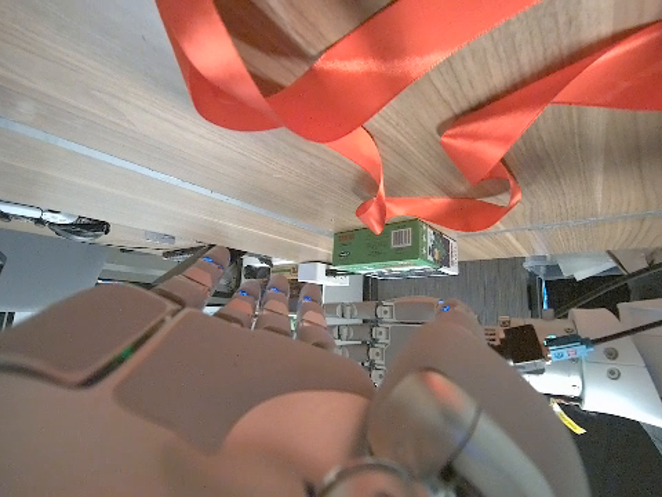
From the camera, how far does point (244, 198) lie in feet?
1.22

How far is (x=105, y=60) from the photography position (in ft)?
0.57

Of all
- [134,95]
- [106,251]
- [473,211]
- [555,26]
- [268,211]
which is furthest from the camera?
[106,251]

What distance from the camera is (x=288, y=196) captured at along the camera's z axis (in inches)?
14.13

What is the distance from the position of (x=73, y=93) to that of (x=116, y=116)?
0.03 metres

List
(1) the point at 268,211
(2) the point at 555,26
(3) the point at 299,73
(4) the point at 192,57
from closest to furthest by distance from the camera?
(4) the point at 192,57 → (2) the point at 555,26 → (3) the point at 299,73 → (1) the point at 268,211

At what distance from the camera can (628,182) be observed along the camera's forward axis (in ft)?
0.94

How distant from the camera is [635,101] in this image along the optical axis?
150 millimetres

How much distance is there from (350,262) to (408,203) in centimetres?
15.0

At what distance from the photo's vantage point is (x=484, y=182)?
0.984 ft

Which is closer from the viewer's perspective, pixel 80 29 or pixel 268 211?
pixel 80 29

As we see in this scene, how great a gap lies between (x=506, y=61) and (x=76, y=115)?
0.937 feet

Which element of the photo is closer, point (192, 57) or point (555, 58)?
point (192, 57)

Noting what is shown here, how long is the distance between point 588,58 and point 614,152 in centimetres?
12.9

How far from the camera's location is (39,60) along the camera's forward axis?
178mm

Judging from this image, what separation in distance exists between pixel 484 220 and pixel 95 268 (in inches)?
59.30

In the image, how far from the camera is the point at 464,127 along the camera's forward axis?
0.669 feet

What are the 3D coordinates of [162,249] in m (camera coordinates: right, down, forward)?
(-0.607, 0.003, 1.110)

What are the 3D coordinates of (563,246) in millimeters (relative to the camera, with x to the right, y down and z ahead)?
(403, -3, 522)

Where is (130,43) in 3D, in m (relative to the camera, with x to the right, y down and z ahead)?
(-0.105, -0.099, 0.164)

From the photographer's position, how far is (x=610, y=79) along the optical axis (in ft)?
0.50

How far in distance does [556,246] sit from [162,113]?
60.1 cm
